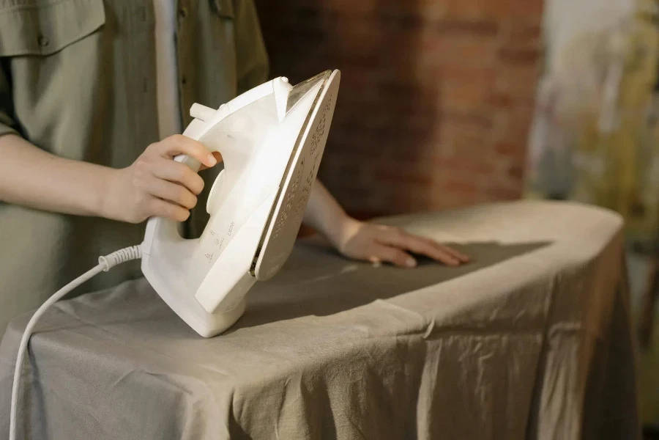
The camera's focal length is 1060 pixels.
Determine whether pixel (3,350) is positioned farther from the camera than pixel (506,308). no
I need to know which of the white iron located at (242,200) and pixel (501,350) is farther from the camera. pixel (501,350)
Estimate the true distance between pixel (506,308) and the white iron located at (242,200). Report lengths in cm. roughly 35.7 cm
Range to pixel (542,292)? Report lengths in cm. roughly 120.0 cm
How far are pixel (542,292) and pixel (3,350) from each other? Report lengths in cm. roughly 58.8 cm
